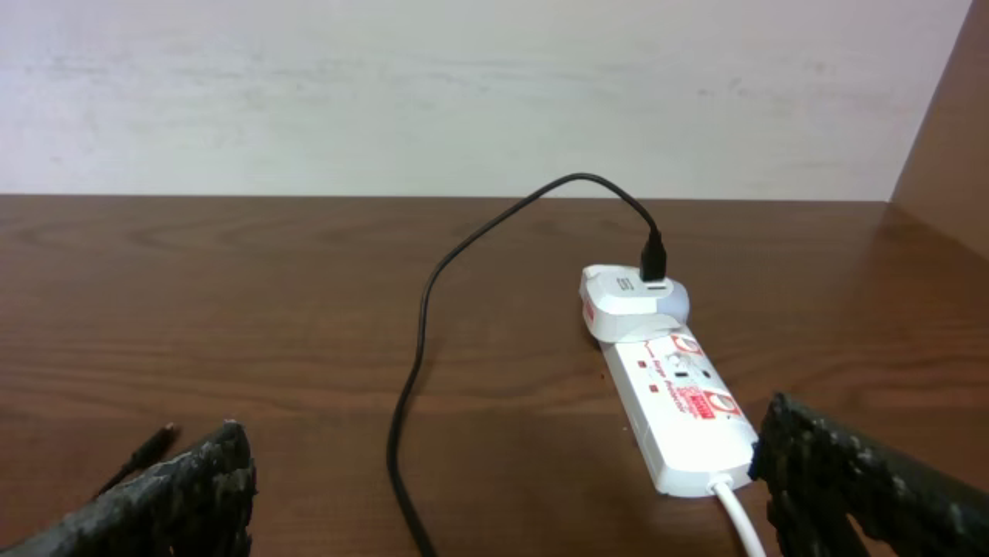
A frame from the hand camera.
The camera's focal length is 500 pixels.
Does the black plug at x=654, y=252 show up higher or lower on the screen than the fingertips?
higher
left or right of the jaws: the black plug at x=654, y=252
right
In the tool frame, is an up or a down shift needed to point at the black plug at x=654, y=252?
down
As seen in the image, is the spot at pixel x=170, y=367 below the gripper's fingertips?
no
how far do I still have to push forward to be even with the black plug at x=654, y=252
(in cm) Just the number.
24.3
